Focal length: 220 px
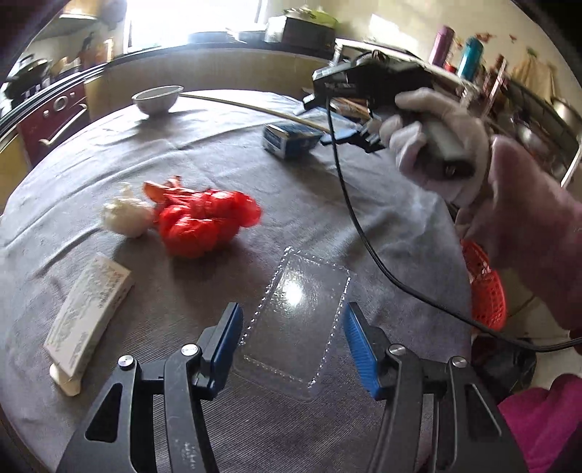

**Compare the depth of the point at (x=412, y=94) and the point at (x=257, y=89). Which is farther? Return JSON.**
{"answer": "point at (x=257, y=89)"}

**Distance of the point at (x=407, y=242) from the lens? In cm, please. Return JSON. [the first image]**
{"answer_cm": 24.9}

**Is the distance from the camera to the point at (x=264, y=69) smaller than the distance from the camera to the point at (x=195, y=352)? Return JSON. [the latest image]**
{"answer": false}

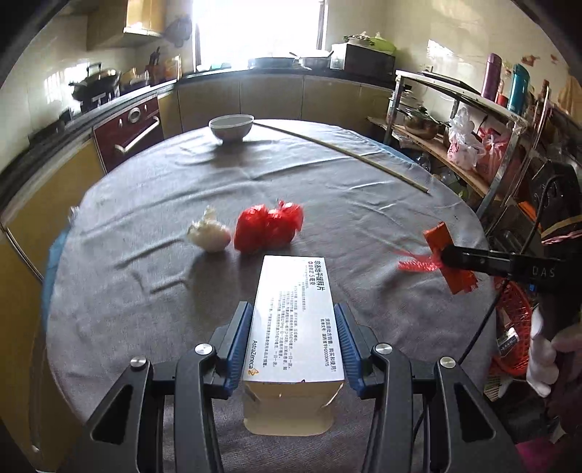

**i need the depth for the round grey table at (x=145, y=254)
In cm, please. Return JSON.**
{"answer_cm": 25.6}

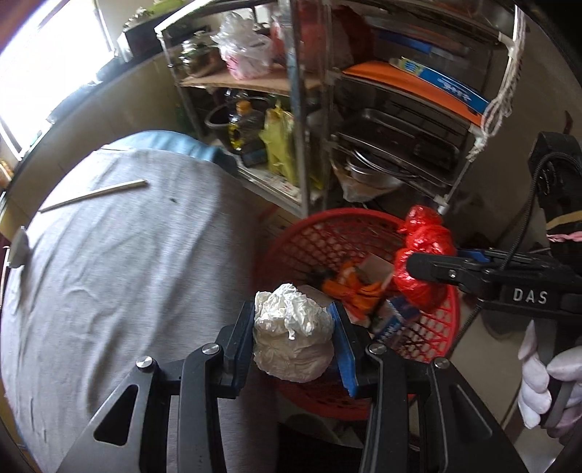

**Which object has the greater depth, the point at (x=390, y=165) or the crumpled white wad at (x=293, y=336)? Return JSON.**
{"answer": "point at (x=390, y=165)"}

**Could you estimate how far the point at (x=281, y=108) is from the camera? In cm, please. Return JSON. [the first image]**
{"answer_cm": 47.1}

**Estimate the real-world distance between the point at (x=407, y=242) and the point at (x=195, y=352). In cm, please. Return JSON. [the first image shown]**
{"answer_cm": 25.7}

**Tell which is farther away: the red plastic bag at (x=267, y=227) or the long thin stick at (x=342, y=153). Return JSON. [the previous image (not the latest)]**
{"answer": "long thin stick"}

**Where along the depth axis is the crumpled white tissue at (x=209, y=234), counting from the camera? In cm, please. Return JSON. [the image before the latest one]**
{"answer_cm": 24.1}

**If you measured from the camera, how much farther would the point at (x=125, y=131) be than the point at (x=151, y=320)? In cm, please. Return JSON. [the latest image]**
{"answer_cm": 81.1}

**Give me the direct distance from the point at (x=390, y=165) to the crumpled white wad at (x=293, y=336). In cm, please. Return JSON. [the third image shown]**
{"answer_cm": 47.4}

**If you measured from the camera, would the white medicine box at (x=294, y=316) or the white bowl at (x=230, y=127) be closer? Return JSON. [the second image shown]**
{"answer": "white medicine box"}

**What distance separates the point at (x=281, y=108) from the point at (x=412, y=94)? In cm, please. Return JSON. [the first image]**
{"answer_cm": 41.1}

